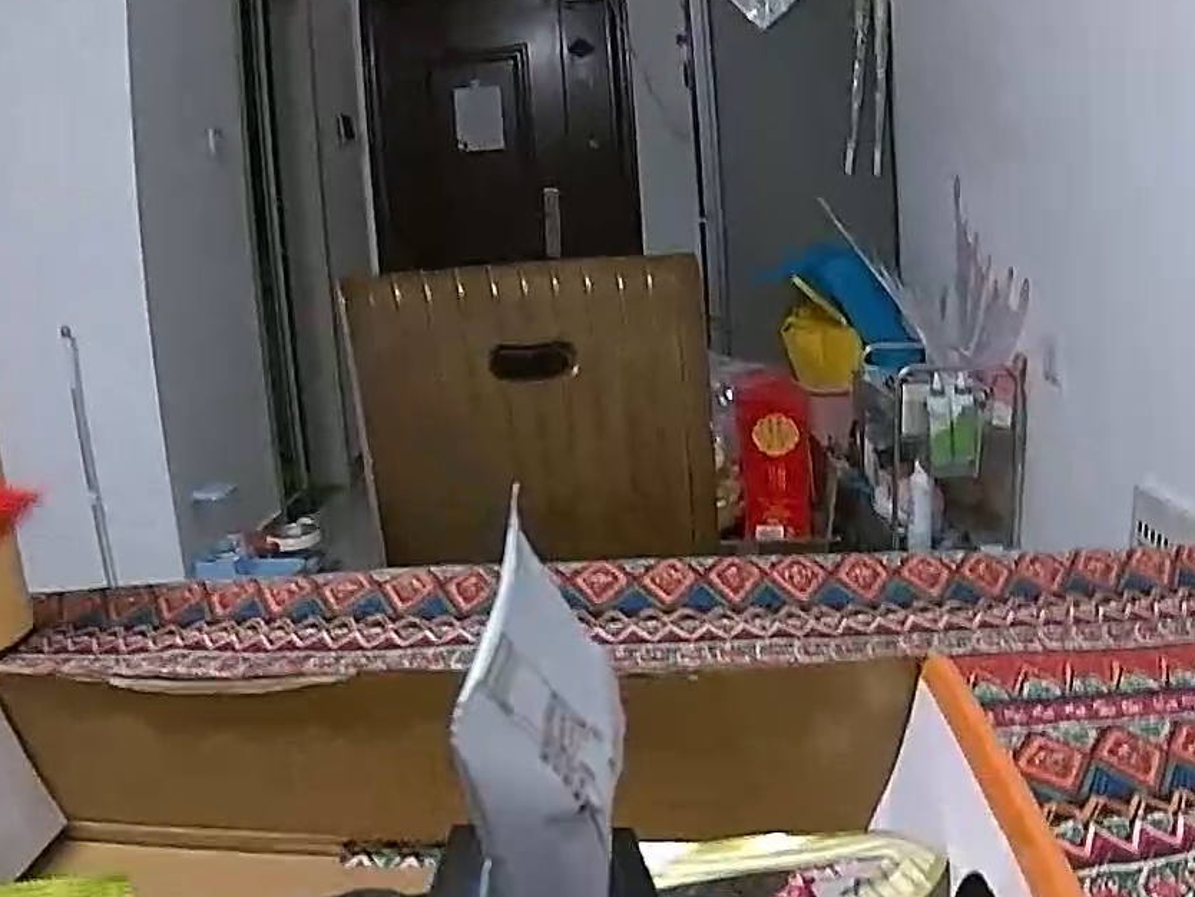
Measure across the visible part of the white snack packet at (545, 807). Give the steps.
True size ≈ 1.6 cm
Endpoints: (465, 801), (613, 813)
Apparent size = √((613 - 465)² + (813 - 801)²) = 148 px
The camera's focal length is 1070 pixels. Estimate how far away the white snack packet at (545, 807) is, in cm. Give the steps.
Depth = focal length · true size / apparent size = 1070 · 1.6 / 148 = 11.6 cm
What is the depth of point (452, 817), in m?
0.343
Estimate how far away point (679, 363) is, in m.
1.136
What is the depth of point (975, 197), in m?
2.043
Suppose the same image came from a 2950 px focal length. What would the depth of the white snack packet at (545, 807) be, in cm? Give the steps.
Depth = focal length · true size / apparent size = 2950 · 1.6 / 148 = 31.9 cm
